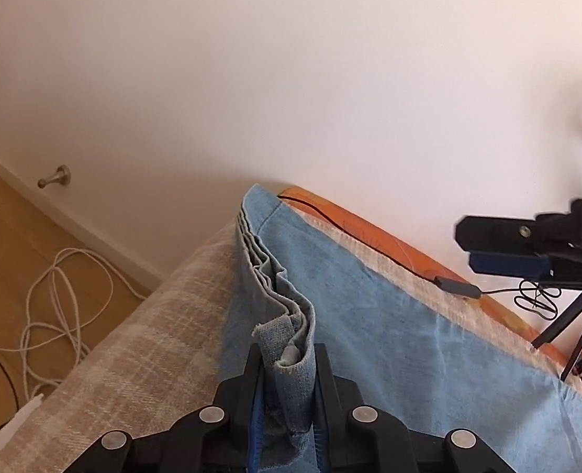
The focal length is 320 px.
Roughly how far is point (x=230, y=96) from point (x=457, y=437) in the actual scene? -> That's roughly 0.474 meters.
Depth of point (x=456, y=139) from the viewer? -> 0.383 meters from the camera.
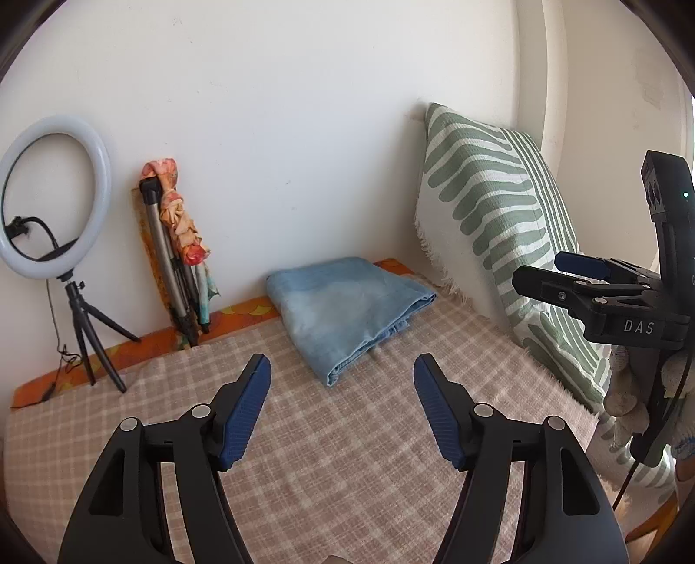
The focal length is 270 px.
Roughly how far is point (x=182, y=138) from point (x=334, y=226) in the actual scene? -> That's roughly 0.346 meters.
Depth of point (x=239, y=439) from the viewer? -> 0.073 meters from the camera.
